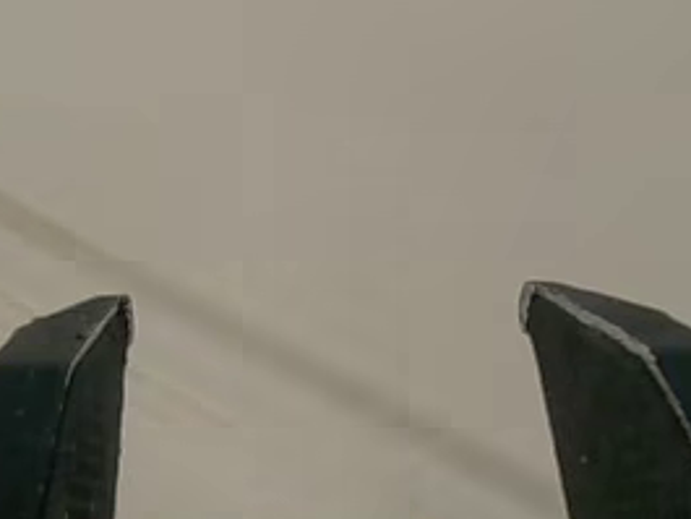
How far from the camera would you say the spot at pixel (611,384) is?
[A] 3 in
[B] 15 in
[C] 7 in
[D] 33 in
A
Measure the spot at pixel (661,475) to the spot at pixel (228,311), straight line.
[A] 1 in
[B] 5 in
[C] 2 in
B
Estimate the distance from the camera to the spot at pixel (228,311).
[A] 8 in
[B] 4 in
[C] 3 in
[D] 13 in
A
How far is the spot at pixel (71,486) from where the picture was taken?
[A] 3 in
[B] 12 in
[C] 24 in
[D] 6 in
A
